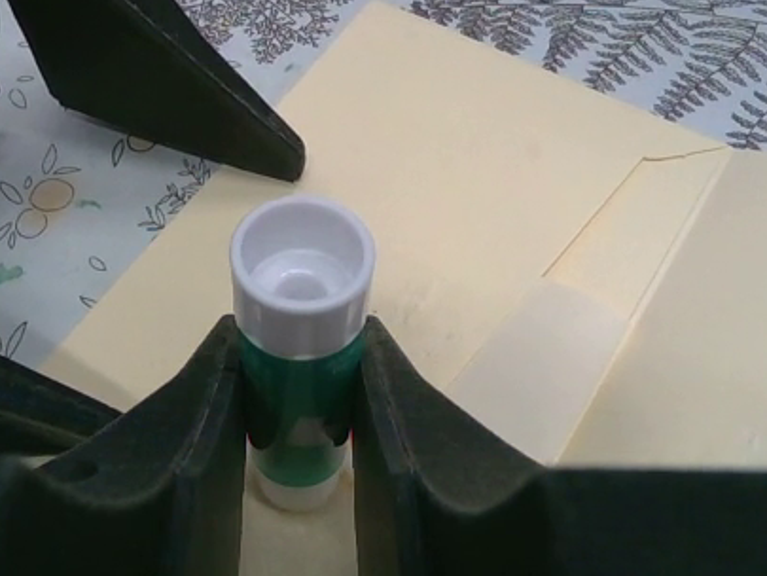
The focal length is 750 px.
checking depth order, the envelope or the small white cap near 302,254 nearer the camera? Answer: The small white cap.
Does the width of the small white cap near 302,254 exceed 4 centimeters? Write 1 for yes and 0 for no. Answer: 0
